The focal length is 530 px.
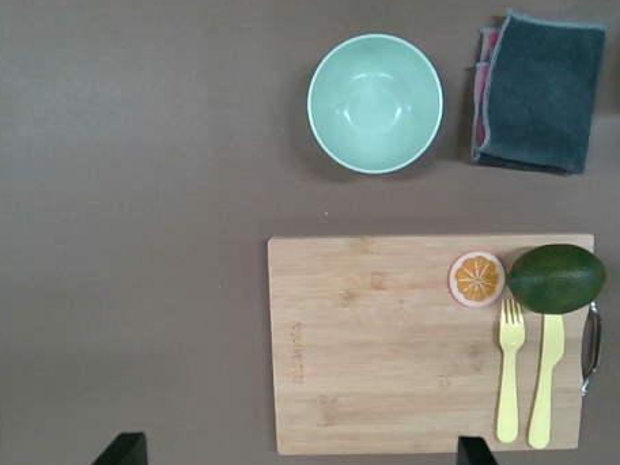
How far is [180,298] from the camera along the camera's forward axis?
560 millimetres

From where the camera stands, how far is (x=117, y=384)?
578 millimetres

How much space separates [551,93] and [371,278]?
0.247m

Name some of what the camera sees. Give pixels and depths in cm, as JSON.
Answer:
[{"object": "cutting board", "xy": [366, 352], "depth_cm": 54.3}]

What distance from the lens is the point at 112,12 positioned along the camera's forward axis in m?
0.527

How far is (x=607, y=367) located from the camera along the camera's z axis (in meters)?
0.541

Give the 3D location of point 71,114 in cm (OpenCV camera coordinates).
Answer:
(-23.7, -11.6, 54.2)

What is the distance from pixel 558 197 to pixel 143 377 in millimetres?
477

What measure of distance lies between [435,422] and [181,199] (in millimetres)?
356

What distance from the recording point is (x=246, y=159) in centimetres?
53.7

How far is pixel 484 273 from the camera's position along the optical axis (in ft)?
1.703

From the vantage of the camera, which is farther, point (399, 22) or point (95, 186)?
point (95, 186)

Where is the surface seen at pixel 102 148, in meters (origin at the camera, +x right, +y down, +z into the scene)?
(-0.208, -0.083, 0.544)

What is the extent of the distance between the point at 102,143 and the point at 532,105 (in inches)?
16.63

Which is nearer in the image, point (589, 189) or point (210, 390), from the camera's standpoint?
point (589, 189)

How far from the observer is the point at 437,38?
0.510 metres

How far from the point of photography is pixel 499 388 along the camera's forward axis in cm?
53.8
